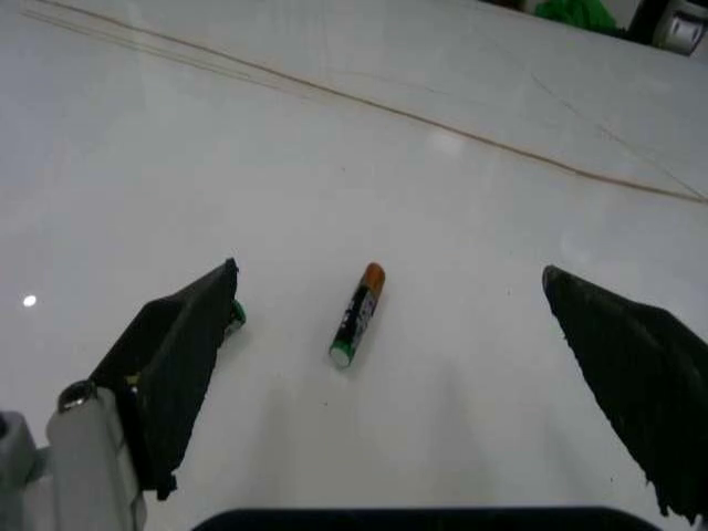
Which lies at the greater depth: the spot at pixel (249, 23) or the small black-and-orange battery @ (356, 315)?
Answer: the spot at pixel (249, 23)
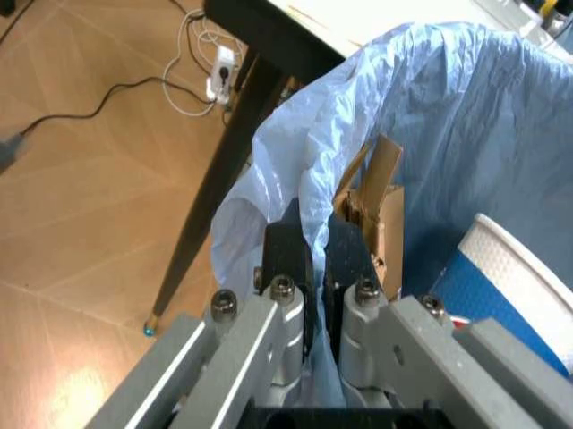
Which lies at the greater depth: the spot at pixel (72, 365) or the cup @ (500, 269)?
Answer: the spot at pixel (72, 365)
